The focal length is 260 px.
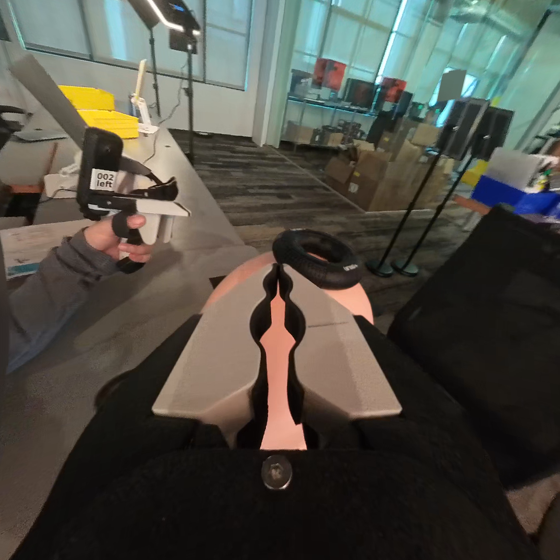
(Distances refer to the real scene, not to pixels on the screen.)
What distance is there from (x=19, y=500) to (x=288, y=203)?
301.8cm

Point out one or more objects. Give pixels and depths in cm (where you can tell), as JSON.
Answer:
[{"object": "pink dome", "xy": [352, 301]}, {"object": "black ring", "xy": [317, 264]}, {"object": "counter", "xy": [176, 166], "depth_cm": 137.8}]

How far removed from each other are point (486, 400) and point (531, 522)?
863 mm

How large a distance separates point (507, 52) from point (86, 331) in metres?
6.32

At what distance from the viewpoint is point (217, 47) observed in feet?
14.03

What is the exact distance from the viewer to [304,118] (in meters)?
5.05

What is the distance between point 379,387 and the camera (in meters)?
0.07

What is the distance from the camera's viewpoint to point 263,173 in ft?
12.44

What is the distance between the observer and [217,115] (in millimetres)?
4771

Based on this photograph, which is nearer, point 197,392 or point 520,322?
point 197,392

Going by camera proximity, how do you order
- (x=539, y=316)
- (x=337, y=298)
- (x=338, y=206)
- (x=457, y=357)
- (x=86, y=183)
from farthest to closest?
(x=338, y=206)
(x=457, y=357)
(x=539, y=316)
(x=86, y=183)
(x=337, y=298)

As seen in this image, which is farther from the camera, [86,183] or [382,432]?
[86,183]

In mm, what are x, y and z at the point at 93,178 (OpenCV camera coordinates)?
(-262, -141, 375)

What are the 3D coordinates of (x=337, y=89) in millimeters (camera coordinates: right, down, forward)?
(1037, -3393, 4852)

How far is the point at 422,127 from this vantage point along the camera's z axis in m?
4.01

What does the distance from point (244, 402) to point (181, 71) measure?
5469 mm

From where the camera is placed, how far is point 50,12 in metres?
3.35

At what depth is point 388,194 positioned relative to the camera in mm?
3315
